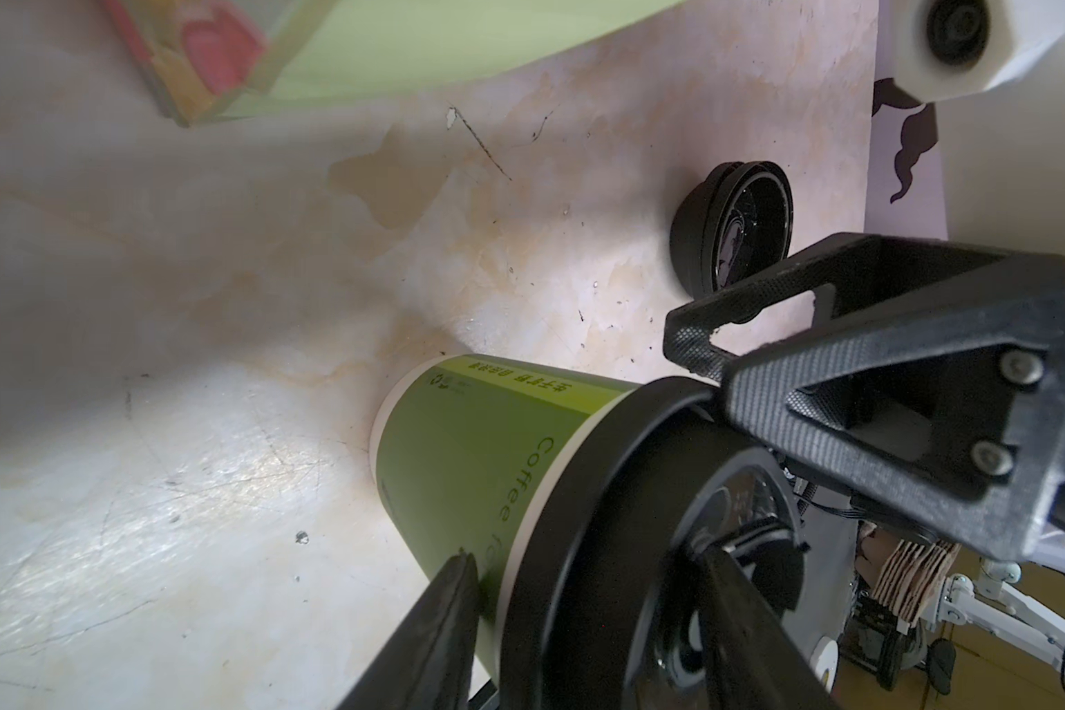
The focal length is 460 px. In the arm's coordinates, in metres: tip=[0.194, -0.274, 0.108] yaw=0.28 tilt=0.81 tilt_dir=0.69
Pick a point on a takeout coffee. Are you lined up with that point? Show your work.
Takeout coffee: pixel (459, 461)
Where the gripper would land if it went straight down: (579, 587)
Offset right in the image ~ -0.003 m
Offset up in the image ~ 0.012 m
Image right, in the arm's axes = (cos(yaw), sin(yaw)) = (cos(0.28), sin(0.28)) = (0.961, 0.276)
Image up, in the arm's axes = (-sin(yaw), cos(yaw)) = (-0.276, 0.961)
Move = offset right * image right + offset up * image up = -0.003 * (0.961, 0.276) + 0.012 * (-0.276, 0.961) = (-0.006, 0.011) m
Target = tip + move = (0.194, -0.274) + (-0.006, 0.011) = (0.188, -0.263) m
Distance to move = sqrt((-0.006)**2 + 0.011**2) = 0.013 m
Lined up (within 0.02 m)? 0.013 < 0.02, so yes
